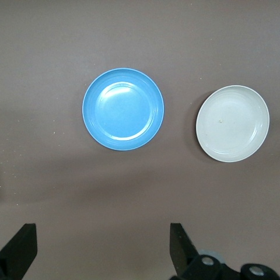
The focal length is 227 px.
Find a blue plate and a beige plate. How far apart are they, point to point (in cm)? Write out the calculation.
Blue plate: pixel (123, 110), depth: about 56.2 cm
Beige plate: pixel (233, 123), depth: about 59.2 cm
Difference in the image plane: about 29.1 cm
Depth difference = 59.2 - 56.2 = 3.0 cm
Distance = sqrt(difference in the image plane^2 + depth difference^2) = sqrt(29.1^2 + 3.0^2) = 29.3 cm
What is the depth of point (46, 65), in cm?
53.7
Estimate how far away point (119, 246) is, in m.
0.630
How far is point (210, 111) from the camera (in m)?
0.582
